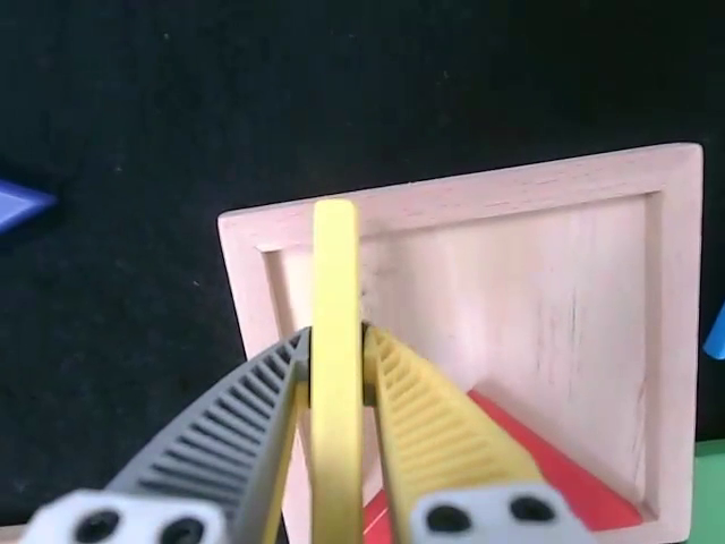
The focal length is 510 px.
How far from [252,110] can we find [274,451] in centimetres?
8.9

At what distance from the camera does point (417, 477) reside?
0.083m

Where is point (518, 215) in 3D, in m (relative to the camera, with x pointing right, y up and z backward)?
(0.044, 0.017, -0.146)

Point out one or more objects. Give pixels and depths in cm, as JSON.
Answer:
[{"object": "square wooden tray", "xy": [454, 189], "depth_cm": 13.7}]

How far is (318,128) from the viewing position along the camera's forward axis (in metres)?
0.139

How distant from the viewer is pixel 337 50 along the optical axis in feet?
0.444

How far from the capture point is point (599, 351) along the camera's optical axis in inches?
6.16

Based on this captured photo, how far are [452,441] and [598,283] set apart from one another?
3.40 inches

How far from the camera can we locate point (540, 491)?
0.076 m

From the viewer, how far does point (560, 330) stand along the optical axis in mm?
154

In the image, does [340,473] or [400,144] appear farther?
[400,144]

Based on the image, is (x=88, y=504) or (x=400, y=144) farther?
(x=400, y=144)

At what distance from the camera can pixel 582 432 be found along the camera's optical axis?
162 mm

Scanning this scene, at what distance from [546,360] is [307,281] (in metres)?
0.076

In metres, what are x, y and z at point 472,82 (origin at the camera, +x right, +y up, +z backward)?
(0.030, 0.052, -0.139)

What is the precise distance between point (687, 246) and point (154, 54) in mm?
154

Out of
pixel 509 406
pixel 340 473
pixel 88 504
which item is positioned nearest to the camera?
pixel 88 504

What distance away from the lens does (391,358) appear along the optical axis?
0.114 metres
